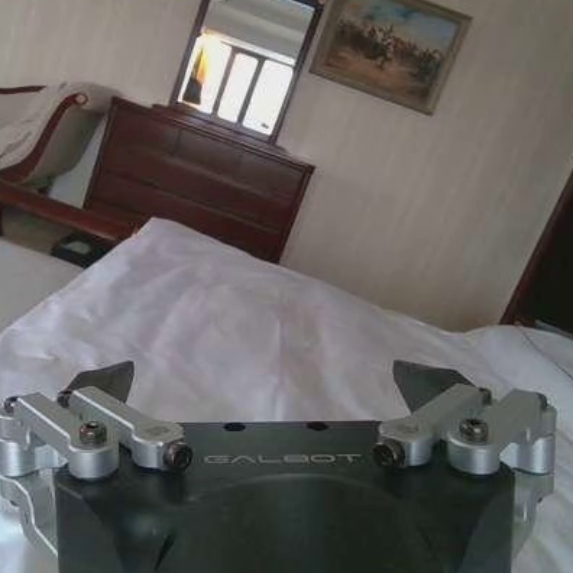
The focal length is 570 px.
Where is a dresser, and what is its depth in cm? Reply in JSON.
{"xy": [196, 178], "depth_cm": 319.5}
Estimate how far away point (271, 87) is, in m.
3.50
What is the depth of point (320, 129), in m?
3.58
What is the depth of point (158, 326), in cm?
101.1
